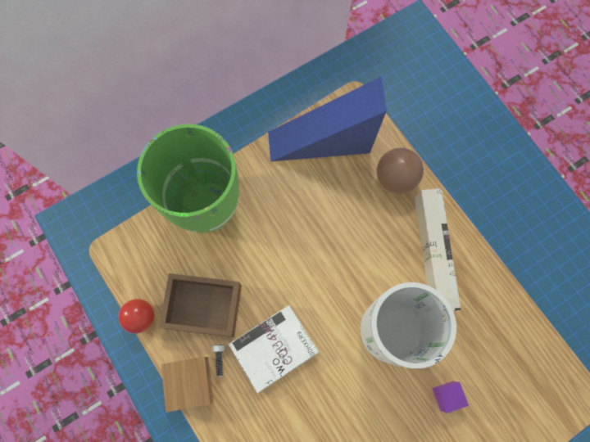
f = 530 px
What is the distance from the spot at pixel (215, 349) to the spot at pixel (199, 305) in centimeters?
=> 5.6
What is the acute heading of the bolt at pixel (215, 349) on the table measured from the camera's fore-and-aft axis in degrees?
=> 7
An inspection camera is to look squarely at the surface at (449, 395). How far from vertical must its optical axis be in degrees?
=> 0
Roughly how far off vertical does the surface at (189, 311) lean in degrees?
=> 90
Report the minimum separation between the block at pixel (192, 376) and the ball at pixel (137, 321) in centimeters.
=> 4.3
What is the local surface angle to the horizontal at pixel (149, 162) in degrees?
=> 89
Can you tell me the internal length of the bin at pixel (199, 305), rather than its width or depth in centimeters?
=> 7.1
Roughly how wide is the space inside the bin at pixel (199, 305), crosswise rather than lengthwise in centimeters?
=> 5.0
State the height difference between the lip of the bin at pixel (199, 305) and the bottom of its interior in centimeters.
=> 2.6
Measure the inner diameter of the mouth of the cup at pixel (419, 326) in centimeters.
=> 7.4
